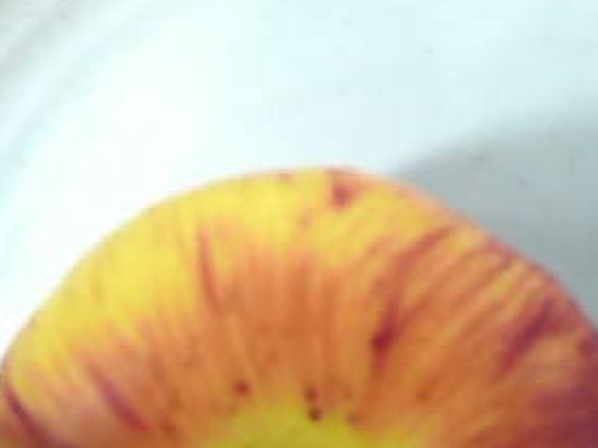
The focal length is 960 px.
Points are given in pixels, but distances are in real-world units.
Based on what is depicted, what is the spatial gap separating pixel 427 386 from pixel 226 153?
7.7cm

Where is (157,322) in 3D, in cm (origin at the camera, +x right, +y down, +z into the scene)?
(-1.2, 0.9, 8.3)

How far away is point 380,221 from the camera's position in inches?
3.40

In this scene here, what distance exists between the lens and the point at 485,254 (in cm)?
8.7

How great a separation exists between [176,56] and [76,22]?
1.6 centimetres

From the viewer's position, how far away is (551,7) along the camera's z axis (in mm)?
146

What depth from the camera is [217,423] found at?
82 mm

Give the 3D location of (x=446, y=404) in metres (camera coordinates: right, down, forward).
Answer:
(0.012, 0.015, 0.081)

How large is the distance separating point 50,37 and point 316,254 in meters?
0.084

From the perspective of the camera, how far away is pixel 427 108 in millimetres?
148

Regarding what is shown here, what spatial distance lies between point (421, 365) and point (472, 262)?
0.035 ft

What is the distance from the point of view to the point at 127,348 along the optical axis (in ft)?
0.273

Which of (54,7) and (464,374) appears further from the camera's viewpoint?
(54,7)

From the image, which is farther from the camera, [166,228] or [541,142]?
[541,142]

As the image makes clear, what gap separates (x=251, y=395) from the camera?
0.082 m

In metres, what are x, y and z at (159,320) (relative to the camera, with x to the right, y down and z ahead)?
(-0.012, 0.008, 0.083)

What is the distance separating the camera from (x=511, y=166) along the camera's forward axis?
0.477ft

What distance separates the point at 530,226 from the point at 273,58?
0.156 feet

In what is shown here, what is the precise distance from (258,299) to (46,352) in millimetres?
20

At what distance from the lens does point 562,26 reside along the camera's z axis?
14.6 centimetres

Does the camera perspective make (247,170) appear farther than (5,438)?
Yes
